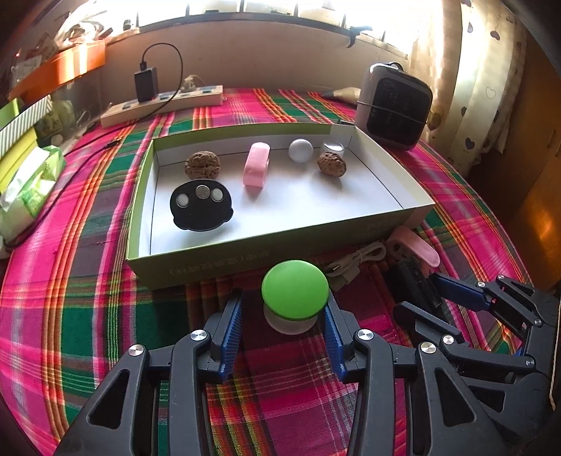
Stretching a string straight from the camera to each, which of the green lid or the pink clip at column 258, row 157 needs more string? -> the pink clip
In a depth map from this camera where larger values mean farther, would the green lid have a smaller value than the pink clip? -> yes
